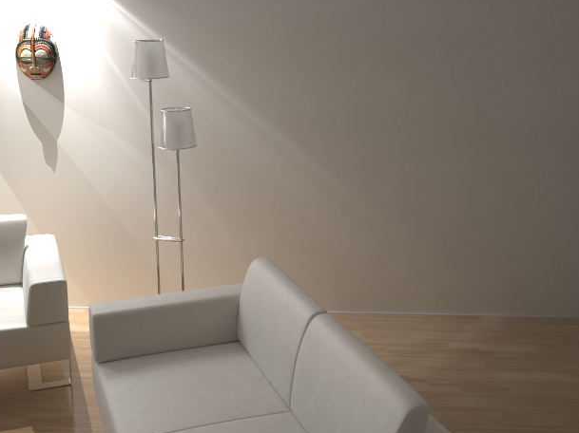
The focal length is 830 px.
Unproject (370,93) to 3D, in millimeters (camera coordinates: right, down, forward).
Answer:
(465, -704, 4746)

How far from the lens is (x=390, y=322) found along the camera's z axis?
494 cm

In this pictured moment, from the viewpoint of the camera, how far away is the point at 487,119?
4720 mm

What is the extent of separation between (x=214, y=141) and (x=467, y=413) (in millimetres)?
2060

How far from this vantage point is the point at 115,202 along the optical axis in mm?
5063

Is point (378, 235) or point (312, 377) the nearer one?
point (312, 377)

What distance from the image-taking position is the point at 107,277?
5185mm

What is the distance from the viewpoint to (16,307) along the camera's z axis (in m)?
4.16

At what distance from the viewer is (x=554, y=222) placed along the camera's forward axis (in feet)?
15.9

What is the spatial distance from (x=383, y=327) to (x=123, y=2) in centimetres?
240

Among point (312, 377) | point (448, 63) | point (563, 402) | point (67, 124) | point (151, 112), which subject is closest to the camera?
point (312, 377)

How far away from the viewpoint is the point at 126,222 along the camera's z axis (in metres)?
5.09

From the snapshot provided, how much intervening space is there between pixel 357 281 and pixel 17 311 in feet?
6.42

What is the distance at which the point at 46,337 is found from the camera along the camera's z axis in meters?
3.99

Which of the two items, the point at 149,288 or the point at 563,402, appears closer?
the point at 563,402

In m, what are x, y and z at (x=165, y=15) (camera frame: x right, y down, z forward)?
(-0.72, -1.17, 4.75)

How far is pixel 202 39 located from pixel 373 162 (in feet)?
4.02

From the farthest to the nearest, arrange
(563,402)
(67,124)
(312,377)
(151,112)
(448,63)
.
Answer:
(67,124), (448,63), (151,112), (563,402), (312,377)

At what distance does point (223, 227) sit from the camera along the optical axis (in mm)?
5035

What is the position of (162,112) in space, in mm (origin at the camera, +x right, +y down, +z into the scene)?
(-657, -534, 4252)

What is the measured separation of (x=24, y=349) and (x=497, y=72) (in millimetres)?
2874

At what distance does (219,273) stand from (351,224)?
2.80 feet

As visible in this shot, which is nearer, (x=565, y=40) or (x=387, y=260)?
(x=565, y=40)
